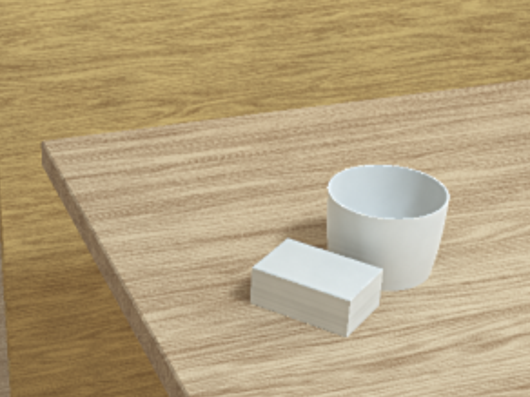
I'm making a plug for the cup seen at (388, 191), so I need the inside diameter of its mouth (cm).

9.4

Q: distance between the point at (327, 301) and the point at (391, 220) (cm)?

8.5

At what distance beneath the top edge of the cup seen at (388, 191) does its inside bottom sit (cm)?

6.3

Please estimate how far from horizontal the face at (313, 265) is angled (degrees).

0

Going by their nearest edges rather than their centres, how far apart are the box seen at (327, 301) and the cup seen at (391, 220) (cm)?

1.2

